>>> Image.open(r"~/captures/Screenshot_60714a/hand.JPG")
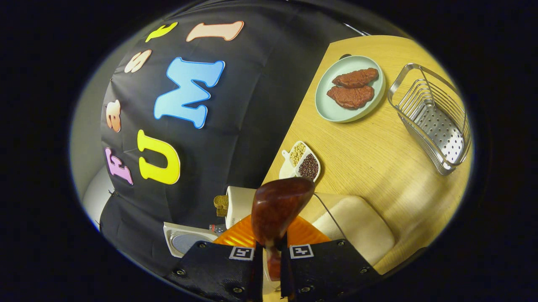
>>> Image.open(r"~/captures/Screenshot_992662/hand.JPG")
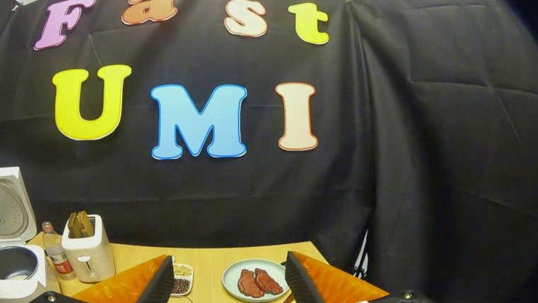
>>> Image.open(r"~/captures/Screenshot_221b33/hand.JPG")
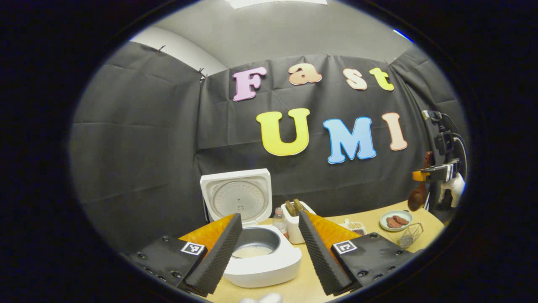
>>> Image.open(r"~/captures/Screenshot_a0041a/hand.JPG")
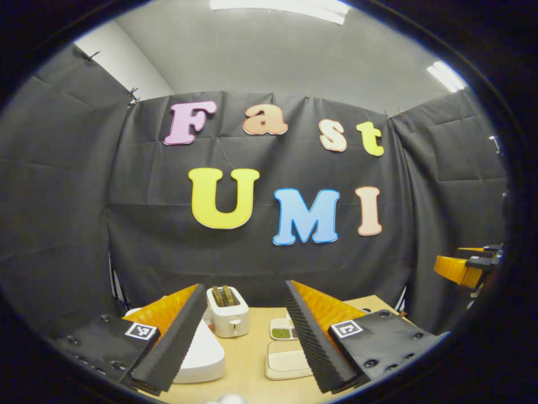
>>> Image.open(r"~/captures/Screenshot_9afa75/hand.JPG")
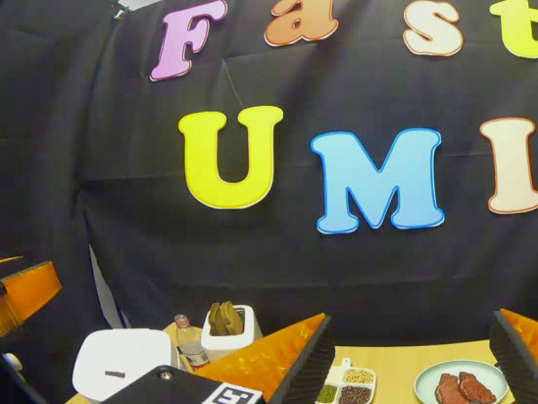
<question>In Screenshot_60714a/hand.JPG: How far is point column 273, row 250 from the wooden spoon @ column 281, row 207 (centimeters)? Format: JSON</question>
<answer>{"estimate_cm": 5.3}</answer>
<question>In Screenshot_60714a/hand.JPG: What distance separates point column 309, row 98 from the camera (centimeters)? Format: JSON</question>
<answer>{"estimate_cm": 41.5}</answer>
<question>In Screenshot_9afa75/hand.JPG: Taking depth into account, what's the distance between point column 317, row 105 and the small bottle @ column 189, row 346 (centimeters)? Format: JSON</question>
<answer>{"estimate_cm": 75.0}</answer>
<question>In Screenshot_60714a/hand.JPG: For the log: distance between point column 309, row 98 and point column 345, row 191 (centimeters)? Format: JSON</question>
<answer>{"estimate_cm": 35.6}</answer>
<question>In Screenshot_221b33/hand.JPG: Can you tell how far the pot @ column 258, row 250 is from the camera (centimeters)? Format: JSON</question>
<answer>{"estimate_cm": 44.7}</answer>
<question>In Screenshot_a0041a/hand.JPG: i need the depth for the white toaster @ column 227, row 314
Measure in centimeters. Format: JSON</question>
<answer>{"estimate_cm": 50.4}</answer>
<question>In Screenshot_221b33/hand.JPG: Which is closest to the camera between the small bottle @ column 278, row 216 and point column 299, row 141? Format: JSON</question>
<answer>{"estimate": "small bottle @ column 278, row 216"}</answer>
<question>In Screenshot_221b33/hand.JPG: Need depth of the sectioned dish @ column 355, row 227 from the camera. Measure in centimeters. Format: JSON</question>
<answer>{"estimate_cm": 47.6}</answer>
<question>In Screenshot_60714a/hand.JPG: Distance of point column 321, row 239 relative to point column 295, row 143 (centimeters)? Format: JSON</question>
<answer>{"estimate_cm": 39.2}</answer>
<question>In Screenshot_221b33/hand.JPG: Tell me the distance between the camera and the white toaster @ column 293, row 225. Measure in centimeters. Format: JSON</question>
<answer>{"estimate_cm": 49.8}</answer>
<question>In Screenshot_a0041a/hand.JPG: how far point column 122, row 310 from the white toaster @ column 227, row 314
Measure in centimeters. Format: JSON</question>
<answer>{"estimate_cm": 86.7}</answer>
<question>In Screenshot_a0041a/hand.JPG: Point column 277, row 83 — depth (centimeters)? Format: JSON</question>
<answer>{"estimate_cm": 205.6}</answer>
